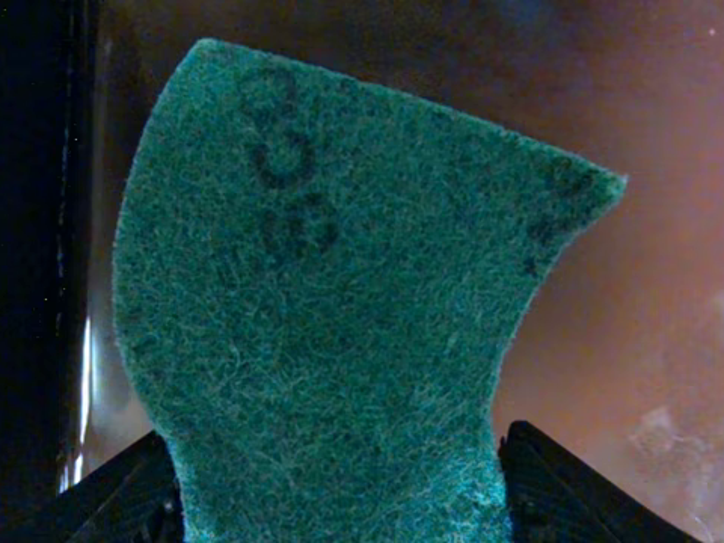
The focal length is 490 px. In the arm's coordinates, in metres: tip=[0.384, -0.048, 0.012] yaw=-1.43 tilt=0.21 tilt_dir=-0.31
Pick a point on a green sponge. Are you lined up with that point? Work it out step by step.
Green sponge: at (350, 223)
Going straight down, the gripper lands at: (344, 445)
Offset right in the picture ≈ -0.001 m
Offset up in the picture ≈ 0.046 m
Picture right, in the arm's axes = (cos(yaw), sin(yaw)) = (cos(-1.43), sin(-1.43)) = (0.140, -0.990)
Picture up, in the arm's axes = (-sin(yaw), cos(yaw)) = (0.990, 0.140)
Move = offset right × picture right + offset up × picture up = -0.001 × (0.140, -0.990) + 0.046 × (0.990, 0.140) = (0.045, 0.007) m
Goal = tip + move = (0.384, -0.048) + (0.045, 0.007) = (0.429, -0.041) m
Length of the move = √(0.045² + 0.007²) = 0.046 m
Lined up (within 0.02 m)? 0.046 ≥ 0.02, so no
